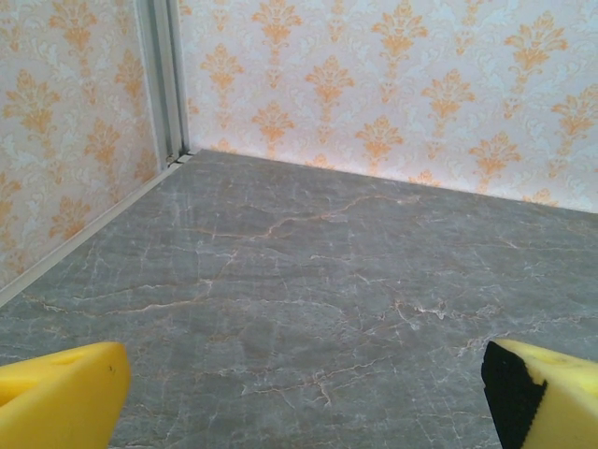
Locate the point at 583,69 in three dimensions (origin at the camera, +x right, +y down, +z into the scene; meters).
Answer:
(0.305, -0.164, 0.385)

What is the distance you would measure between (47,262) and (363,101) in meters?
0.394

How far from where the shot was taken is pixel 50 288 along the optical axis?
26.6 centimetres

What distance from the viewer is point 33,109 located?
0.325 m

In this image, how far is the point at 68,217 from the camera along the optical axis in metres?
0.385

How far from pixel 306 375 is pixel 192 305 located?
9.6cm

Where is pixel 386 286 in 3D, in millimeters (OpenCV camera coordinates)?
(72, 48, 289)

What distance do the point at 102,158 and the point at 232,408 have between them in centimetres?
33.9

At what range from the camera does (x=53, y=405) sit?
0.071 meters

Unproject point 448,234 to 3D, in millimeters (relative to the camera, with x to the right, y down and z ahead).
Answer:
(151, 9, 358)

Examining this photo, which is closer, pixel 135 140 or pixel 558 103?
pixel 558 103

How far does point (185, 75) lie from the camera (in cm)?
49.6

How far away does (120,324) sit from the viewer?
0.799 feet

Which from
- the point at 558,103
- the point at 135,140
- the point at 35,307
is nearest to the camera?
the point at 35,307

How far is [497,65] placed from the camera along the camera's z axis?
1.317ft

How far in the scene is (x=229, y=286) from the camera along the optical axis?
0.280 metres

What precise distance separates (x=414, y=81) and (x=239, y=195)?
245mm

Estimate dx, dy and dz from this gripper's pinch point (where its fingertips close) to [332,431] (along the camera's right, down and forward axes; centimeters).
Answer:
(1.9, 7.4, 9.9)

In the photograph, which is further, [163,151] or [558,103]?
[163,151]

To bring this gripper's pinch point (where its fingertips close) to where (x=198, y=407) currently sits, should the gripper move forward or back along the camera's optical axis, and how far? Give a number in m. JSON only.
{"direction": "forward", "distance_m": 0.106}

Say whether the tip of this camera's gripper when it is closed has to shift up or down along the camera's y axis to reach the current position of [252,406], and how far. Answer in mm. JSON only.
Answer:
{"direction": "down", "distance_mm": 65}

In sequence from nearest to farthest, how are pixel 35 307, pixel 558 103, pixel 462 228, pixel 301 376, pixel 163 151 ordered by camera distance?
pixel 301 376
pixel 35 307
pixel 462 228
pixel 558 103
pixel 163 151

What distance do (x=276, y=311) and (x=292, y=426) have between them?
82 millimetres

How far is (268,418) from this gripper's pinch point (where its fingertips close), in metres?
0.125

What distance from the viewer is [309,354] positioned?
0.233m

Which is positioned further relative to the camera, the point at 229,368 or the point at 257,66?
the point at 257,66

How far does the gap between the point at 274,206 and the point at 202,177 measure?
103 millimetres
